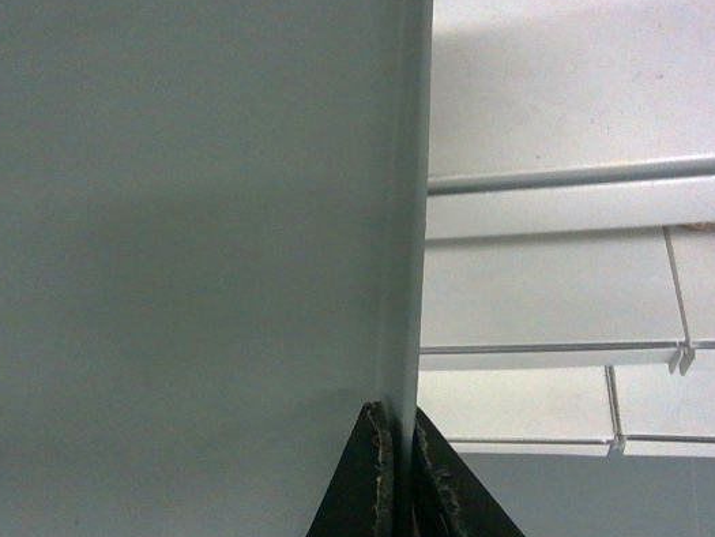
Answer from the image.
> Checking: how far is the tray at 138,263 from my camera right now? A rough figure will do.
129 mm
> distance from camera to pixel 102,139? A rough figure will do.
146 mm
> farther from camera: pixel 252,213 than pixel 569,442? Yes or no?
no
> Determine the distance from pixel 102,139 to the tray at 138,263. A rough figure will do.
41 mm
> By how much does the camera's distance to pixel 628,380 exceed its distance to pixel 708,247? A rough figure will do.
188 mm
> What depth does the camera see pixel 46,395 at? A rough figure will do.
121 mm
